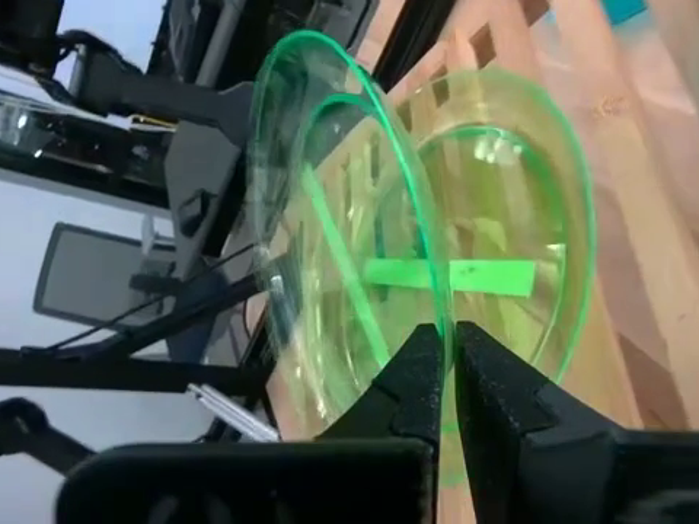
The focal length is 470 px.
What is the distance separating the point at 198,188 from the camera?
3.443 feet

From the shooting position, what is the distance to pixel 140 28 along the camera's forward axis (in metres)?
2.814

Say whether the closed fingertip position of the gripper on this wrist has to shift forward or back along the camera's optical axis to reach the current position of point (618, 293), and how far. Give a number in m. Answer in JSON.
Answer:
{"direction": "forward", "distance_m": 0.020}

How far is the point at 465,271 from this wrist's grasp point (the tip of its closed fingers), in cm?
6.7

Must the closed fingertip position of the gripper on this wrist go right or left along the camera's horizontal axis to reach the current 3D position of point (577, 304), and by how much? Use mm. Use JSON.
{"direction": "right", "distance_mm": 45}

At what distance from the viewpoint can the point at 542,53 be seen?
0.173 metres

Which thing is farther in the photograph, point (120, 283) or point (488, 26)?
point (120, 283)

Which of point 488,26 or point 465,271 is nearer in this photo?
point 465,271

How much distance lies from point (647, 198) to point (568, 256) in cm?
2.7

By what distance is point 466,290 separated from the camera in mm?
167

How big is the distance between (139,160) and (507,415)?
3867 millimetres

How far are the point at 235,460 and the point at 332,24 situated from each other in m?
3.403

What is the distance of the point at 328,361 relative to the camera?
0.164 m

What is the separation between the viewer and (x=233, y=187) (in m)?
0.929

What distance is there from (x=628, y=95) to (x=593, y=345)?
3.06 inches

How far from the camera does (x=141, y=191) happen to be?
3.669 m

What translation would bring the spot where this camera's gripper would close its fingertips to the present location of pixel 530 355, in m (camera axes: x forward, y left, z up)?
(0.035, -0.034, -0.011)

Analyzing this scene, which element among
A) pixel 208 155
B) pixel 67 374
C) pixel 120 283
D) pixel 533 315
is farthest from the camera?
pixel 120 283

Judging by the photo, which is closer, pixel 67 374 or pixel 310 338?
pixel 310 338

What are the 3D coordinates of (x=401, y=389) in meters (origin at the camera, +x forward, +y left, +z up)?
(0.072, -0.008, -0.019)

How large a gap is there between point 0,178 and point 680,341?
3910 millimetres

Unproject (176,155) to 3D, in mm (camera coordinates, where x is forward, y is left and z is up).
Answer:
(1331, 459, 288)

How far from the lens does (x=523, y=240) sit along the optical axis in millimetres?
154

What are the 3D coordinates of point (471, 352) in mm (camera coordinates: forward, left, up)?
(85, -22, -17)

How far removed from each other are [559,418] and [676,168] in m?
0.291

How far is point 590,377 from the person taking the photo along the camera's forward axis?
0.129 m

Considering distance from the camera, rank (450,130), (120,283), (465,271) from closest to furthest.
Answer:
(465,271)
(450,130)
(120,283)
